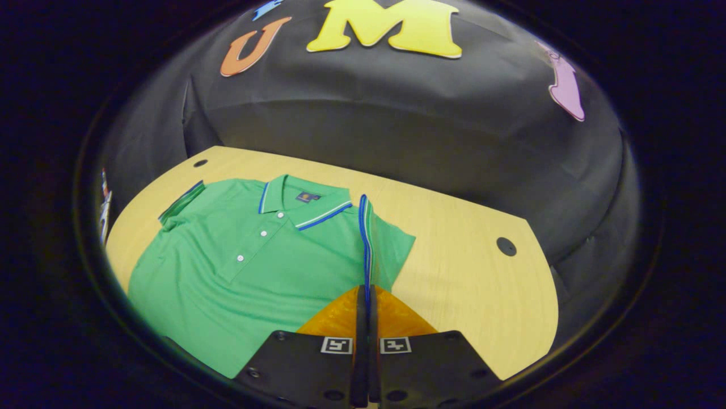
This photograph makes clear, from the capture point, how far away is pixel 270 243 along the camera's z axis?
0.214 m

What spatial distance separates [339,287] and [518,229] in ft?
1.387

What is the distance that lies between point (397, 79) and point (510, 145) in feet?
0.925

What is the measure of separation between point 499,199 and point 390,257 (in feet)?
1.161

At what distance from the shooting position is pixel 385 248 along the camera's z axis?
9.45 inches

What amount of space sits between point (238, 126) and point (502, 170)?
2.437ft

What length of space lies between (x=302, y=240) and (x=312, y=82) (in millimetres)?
382

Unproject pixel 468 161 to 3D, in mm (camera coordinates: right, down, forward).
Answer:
(227, -120, 338)

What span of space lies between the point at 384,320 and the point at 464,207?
14.04 inches

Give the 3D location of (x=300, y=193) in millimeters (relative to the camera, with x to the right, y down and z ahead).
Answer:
(-119, -34, 322)

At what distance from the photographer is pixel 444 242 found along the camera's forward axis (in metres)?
0.266

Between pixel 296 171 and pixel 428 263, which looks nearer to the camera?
pixel 428 263

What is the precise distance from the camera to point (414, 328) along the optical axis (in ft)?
0.256

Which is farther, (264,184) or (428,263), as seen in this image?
(264,184)

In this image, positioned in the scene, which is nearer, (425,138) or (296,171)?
(425,138)

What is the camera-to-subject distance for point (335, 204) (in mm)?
301

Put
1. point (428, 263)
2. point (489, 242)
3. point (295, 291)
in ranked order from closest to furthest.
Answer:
point (295, 291) < point (428, 263) < point (489, 242)

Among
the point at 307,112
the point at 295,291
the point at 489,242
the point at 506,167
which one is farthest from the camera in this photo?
the point at 307,112

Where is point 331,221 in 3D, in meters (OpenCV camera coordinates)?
(-0.051, 0.020, 0.276)

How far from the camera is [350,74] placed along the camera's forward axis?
27.8 centimetres

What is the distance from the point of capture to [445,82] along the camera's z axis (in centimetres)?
23.9

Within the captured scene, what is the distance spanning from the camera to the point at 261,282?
0.163 meters

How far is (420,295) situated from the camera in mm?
184
